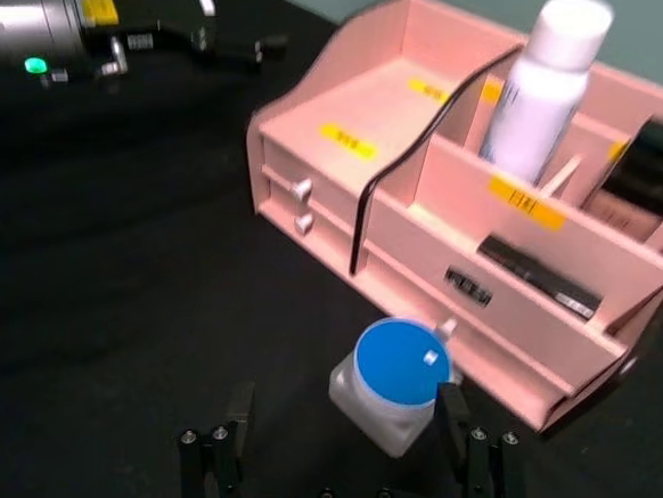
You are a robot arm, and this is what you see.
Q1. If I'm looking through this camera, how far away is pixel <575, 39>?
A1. Approx. 22.8 cm.

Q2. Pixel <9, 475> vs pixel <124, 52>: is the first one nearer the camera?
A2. Yep.

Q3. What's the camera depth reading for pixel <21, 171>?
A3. Approx. 40.9 cm.

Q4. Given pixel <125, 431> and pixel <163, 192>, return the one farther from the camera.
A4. Pixel <163, 192>.

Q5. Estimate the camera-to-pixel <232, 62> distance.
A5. Approx. 34.9 cm.

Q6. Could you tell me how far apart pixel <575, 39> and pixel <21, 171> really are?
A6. Approx. 45.1 cm.

